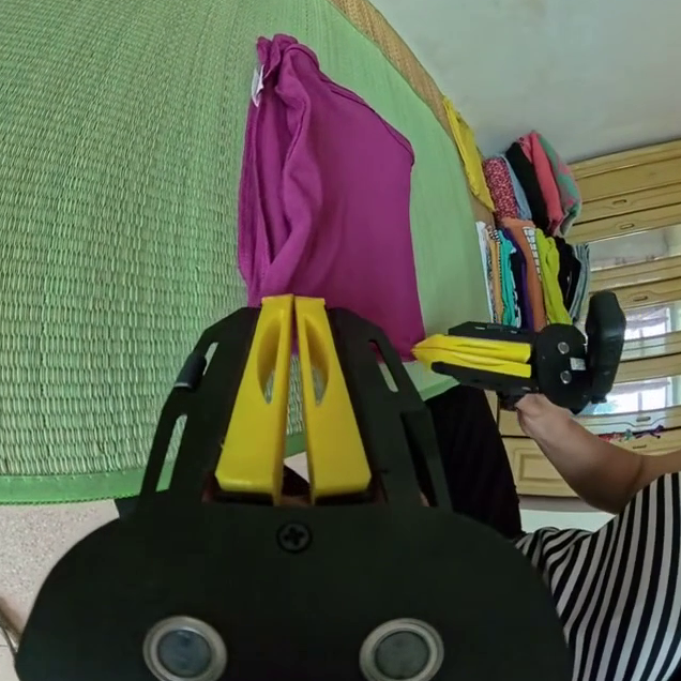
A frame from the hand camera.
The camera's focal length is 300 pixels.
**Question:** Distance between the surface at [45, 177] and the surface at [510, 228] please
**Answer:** 43.0 inches.

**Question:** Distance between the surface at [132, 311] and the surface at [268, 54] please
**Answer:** 12.0 inches.

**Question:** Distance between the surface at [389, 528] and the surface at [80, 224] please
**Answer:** 7.7 inches.

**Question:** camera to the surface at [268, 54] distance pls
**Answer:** 8.8 inches.

